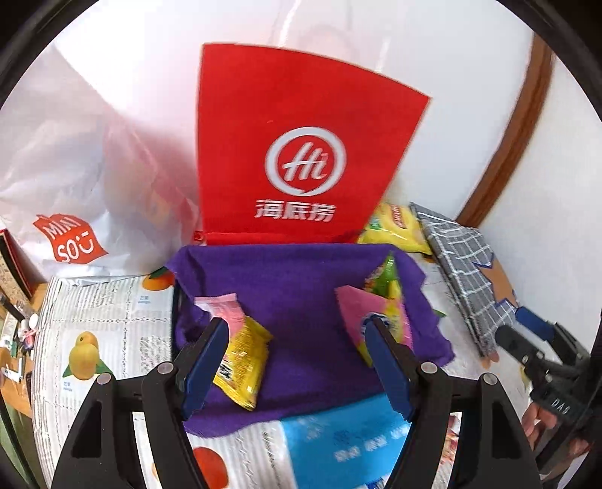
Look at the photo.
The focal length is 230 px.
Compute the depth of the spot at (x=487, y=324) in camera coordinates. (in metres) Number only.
0.306
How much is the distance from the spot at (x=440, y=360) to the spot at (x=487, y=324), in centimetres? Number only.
17.3
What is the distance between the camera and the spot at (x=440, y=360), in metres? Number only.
0.240
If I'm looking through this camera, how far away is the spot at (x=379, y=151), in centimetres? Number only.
22.5
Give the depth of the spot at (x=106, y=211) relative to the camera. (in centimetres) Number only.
15.9
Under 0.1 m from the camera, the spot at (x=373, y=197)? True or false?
False.
